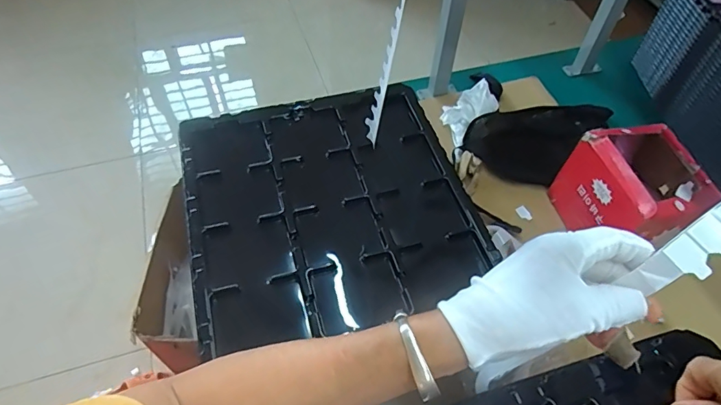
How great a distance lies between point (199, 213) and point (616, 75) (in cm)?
81.9

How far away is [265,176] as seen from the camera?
57.8 cm

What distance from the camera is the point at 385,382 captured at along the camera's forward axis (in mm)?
294

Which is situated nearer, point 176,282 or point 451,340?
point 451,340

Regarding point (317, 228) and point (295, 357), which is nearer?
point (295, 357)

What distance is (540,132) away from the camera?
0.81 m

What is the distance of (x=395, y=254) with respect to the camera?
523 mm

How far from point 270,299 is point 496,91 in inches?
22.15

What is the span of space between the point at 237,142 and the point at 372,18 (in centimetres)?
182.7

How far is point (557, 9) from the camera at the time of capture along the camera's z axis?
79.39 inches

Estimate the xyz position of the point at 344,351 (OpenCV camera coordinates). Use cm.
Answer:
(-1.1, 9.7, 30.0)

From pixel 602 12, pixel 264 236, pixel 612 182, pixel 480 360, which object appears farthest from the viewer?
pixel 602 12

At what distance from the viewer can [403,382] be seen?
292 millimetres

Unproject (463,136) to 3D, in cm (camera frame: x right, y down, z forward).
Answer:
(17.6, -11.3, 79.2)

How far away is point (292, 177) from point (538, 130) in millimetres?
477

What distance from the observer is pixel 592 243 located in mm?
283

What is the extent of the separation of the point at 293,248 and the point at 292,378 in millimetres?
230

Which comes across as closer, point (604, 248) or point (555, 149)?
point (604, 248)

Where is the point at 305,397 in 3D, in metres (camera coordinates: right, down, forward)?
(-0.036, 0.128, 0.301)

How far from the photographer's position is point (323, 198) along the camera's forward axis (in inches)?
22.23

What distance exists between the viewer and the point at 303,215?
0.55 m

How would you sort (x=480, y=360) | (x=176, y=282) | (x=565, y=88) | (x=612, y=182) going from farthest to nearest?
(x=176, y=282)
(x=565, y=88)
(x=612, y=182)
(x=480, y=360)

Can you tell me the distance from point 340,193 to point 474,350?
324 mm
